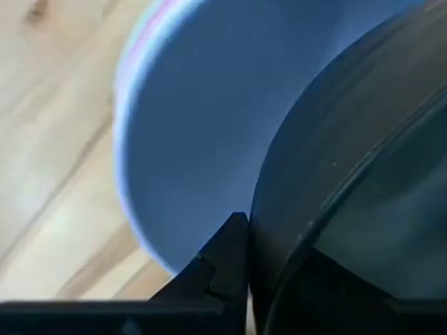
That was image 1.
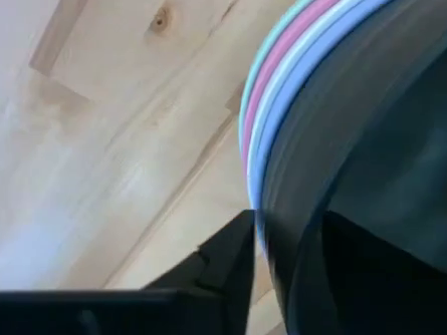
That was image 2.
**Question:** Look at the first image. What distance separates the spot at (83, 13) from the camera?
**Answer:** 20.7 centimeters

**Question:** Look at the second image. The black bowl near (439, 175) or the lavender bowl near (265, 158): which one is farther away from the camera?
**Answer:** the black bowl

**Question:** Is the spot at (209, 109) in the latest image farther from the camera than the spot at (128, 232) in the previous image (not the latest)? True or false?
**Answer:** false

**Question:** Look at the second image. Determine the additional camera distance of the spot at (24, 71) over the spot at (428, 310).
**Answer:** 16.2 centimeters

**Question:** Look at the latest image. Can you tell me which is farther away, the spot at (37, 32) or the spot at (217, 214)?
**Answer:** the spot at (217, 214)

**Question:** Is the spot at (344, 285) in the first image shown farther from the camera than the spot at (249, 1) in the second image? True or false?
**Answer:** false

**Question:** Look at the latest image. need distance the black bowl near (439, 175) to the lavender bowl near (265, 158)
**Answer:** 9.4 centimeters

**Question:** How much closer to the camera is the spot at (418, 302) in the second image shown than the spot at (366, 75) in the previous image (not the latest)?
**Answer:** 2.7 centimeters

